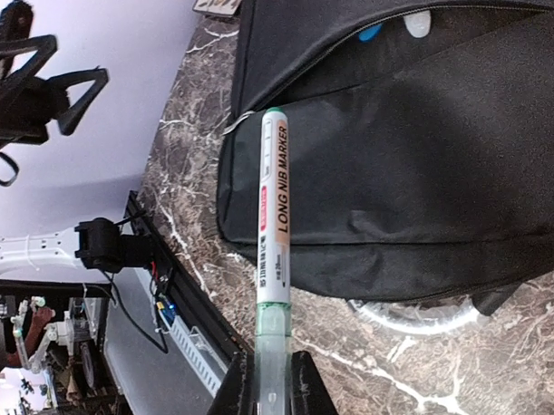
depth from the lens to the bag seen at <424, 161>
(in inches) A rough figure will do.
6 in
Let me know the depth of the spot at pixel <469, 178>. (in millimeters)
133 mm
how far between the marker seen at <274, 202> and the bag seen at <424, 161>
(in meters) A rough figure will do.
0.10 m
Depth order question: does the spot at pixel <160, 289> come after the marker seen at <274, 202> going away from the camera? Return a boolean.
true
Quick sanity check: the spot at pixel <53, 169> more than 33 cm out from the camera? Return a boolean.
true
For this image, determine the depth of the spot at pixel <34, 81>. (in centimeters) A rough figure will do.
22 cm
